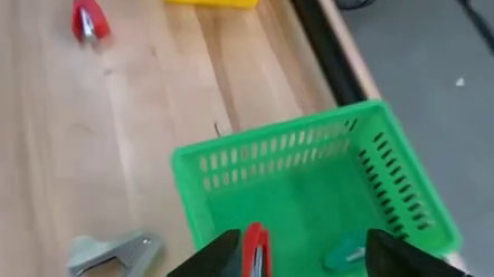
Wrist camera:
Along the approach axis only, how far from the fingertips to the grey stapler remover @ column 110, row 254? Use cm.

9.9 cm

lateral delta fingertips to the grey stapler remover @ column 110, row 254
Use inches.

4.5 in left

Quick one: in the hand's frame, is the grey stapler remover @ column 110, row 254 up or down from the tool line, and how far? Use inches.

2.6 in down

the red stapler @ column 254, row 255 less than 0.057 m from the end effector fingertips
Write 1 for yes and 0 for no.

0

